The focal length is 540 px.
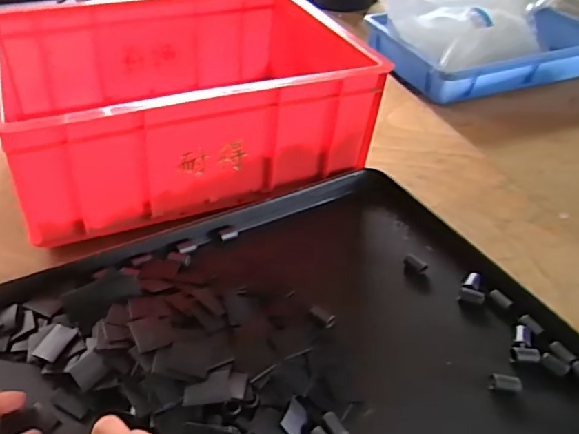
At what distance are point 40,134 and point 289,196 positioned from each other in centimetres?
27.4

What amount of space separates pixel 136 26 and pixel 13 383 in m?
0.485

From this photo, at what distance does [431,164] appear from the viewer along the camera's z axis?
723mm

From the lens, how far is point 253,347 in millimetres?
437

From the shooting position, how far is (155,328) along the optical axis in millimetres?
427

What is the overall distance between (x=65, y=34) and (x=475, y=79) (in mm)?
614

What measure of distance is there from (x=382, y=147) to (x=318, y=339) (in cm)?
35.3

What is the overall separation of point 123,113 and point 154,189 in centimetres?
9.5

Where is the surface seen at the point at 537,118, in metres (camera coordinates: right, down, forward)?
(0.370, -0.149, 0.858)

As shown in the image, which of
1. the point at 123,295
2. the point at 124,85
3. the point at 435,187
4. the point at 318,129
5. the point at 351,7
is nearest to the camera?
the point at 123,295

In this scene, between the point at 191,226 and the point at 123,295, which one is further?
the point at 191,226

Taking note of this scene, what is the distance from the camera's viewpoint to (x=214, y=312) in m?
0.453

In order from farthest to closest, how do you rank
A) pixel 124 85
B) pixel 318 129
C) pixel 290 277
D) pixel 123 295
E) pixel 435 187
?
1. pixel 124 85
2. pixel 435 187
3. pixel 318 129
4. pixel 290 277
5. pixel 123 295

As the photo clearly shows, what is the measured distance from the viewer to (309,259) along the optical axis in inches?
22.44

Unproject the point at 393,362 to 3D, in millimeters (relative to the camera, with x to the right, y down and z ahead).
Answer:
(88, 125, 475)

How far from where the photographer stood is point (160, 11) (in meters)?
0.704

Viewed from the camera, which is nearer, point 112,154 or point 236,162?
point 112,154

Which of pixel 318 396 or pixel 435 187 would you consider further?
pixel 435 187

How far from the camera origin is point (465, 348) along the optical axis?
1.627 ft

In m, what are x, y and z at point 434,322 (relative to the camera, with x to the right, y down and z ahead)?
(0.133, 0.099, 0.519)

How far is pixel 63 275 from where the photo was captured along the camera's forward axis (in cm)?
49.0

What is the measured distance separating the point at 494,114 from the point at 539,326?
447 millimetres

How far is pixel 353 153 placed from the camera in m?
0.647
